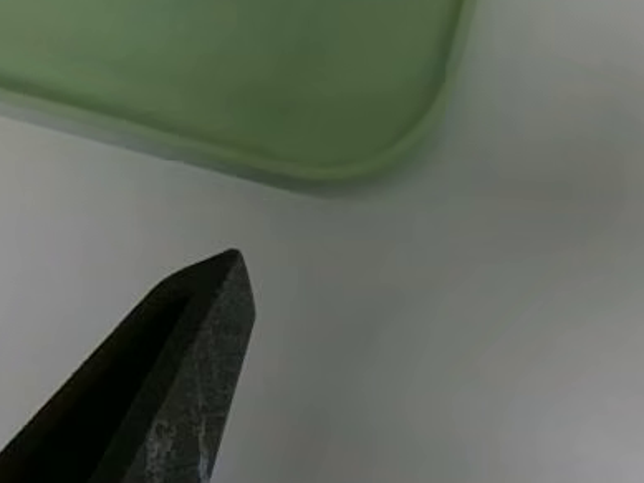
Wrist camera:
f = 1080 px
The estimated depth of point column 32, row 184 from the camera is 12.1 inches.
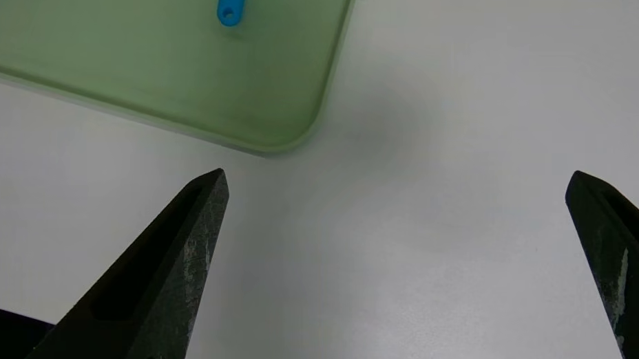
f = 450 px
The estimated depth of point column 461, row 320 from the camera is 10.8 inches.
